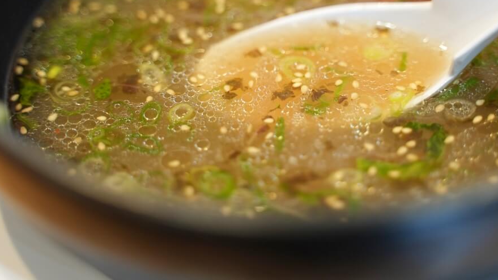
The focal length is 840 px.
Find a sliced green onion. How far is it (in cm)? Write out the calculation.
Position in the image: (213, 182)
Edge pixels: (191, 174), (234, 189)
Span in the image = √((234 - 191)² + (189 - 174)²) = 46 px
Physical span ≈ 1.1 cm
Distance from the camera = focal length × physical span / span in the image = 840 × 1.1 / 46 = 20.1 cm
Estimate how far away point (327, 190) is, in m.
0.20
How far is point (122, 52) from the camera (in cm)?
24.1
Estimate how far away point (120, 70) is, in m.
0.23
